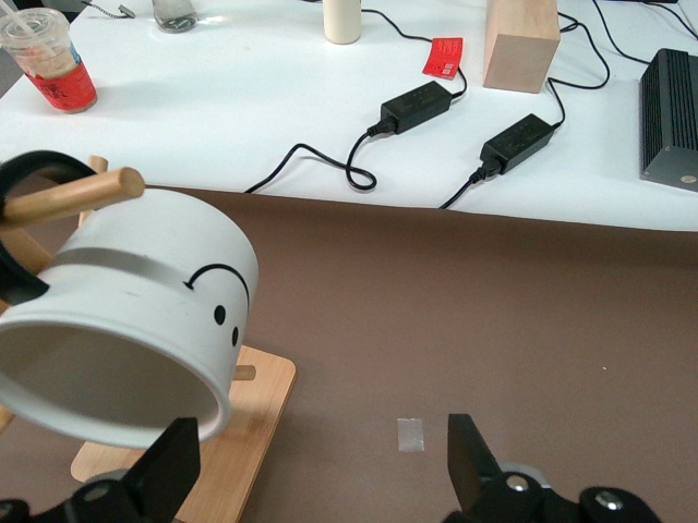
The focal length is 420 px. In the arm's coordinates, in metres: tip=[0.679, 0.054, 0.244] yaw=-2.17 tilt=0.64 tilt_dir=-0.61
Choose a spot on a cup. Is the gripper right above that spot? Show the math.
Cup: at (146, 280)
Going straight down, the gripper lands at: (342, 482)
Offset right in the image ≈ -0.065 m
Offset up in the image ≈ 0.046 m
Image right, in the arm's axes = (cos(yaw), sin(yaw)) = (cos(-2.17), sin(-2.17)) = (-0.564, -0.826)
Image up, in the arm's axes = (-sin(yaw), cos(yaw)) = (0.826, -0.564)
Move = offset right × image right + offset up × image up = -0.065 × (-0.564, -0.826) + 0.046 × (0.826, -0.564) = (0.075, 0.028) m
Goal = tip + move = (0.679, 0.054) + (0.075, 0.028) = (0.754, 0.082) m
Length of the move = √(0.075² + 0.028²) = 0.080 m
Lined up (within 0.02 m)? 0.080 ≥ 0.02, so no
